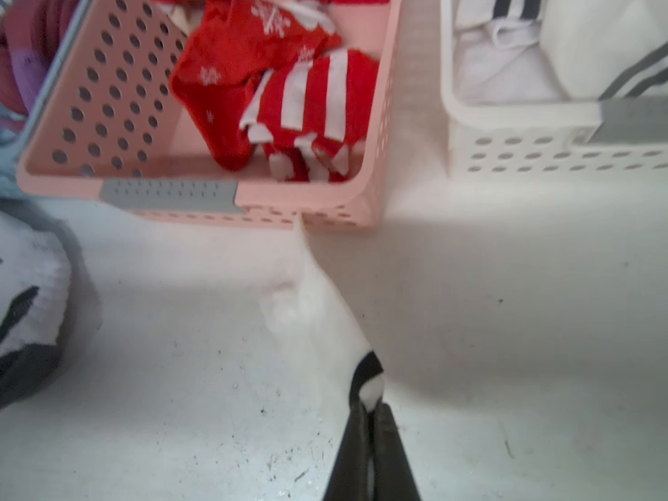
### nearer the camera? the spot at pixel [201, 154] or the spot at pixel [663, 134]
spot at pixel [663, 134]

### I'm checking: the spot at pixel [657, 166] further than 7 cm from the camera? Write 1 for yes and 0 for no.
1

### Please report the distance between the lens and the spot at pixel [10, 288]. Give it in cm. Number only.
27.6

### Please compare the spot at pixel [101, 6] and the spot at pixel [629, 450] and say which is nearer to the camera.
spot at pixel [629, 450]

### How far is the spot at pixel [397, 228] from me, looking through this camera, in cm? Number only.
21.1

